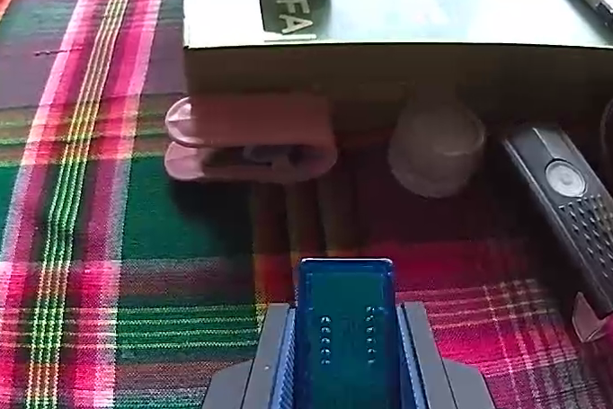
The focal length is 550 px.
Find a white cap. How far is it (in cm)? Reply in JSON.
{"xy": [437, 146], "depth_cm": 15.8}
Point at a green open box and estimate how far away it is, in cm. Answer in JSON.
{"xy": [432, 66], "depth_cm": 16.1}
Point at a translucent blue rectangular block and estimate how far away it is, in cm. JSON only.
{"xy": [347, 358], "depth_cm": 11.3}
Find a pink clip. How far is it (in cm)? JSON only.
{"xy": [253, 137], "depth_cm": 14.6}
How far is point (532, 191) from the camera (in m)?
0.15
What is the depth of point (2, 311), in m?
0.13
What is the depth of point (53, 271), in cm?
13.9
